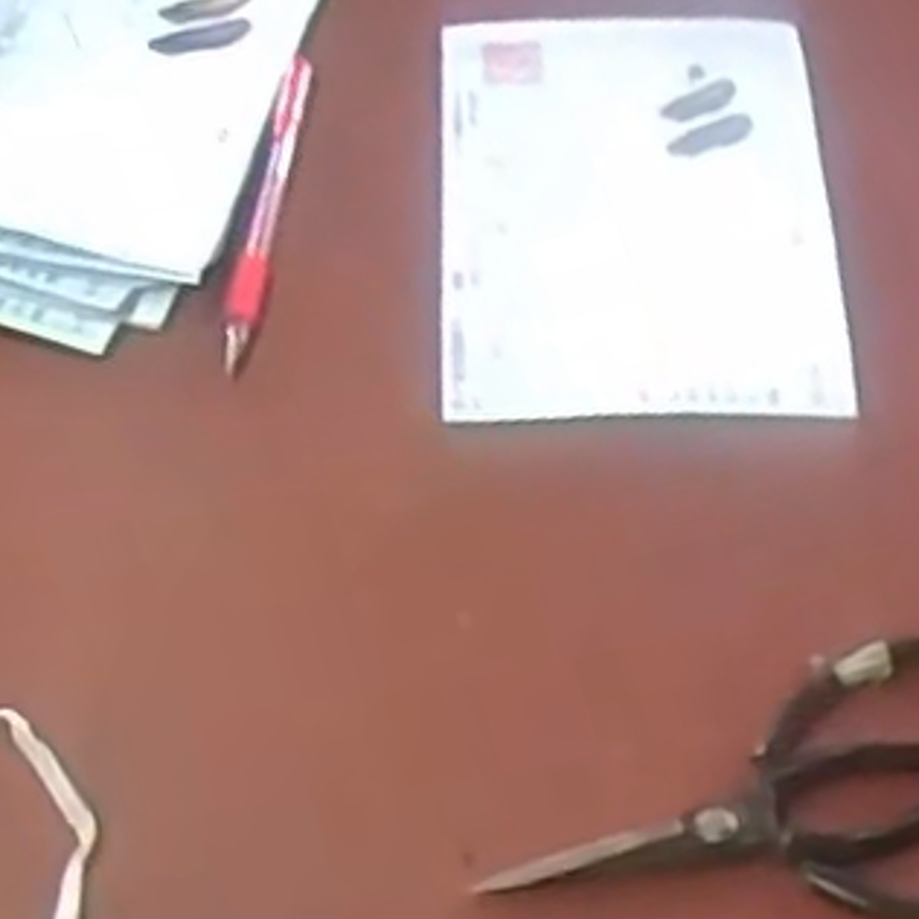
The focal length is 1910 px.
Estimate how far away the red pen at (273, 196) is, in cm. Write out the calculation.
Edge pixels: (305, 57), (227, 372)
True size across the view ~ 12.6 cm
Size in pixels = sqrt((305 - 227)**2 + (372 - 57)**2) = 325 px
Distance from the camera = focal length * true size / size in pixels = 1910 * 12.6 / 325 = 74.0 cm
